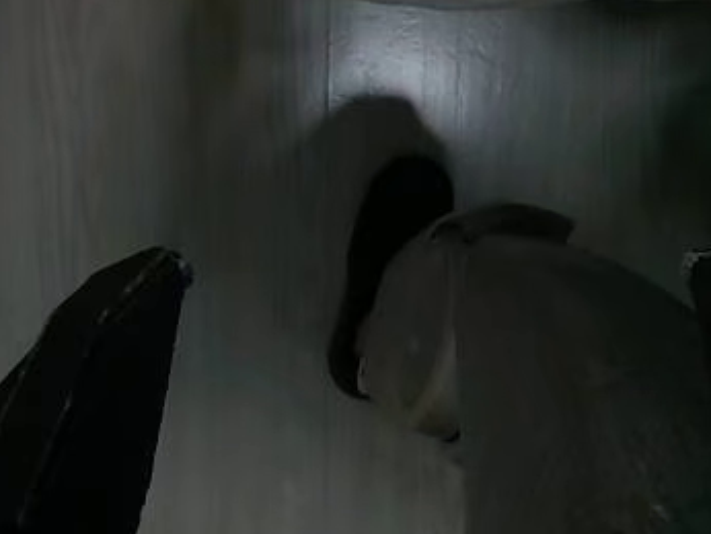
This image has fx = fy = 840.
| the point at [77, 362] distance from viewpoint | 0.081 meters |
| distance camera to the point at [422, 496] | 0.679 meters |
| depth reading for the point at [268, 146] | 0.604 meters |
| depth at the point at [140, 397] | 0.093 meters |
